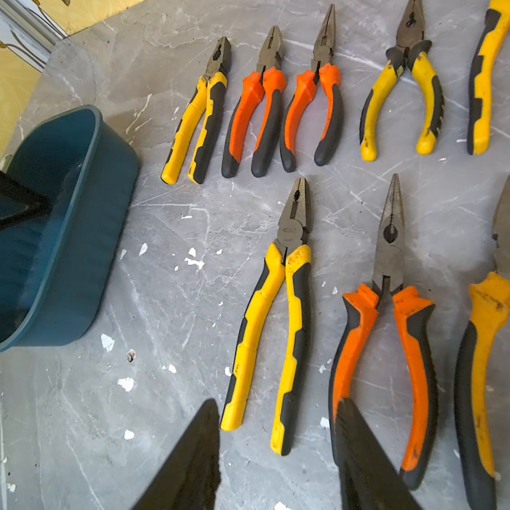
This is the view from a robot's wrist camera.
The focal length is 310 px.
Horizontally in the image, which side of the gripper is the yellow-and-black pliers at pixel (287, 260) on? right
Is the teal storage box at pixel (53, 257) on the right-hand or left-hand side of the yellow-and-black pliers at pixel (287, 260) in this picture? left
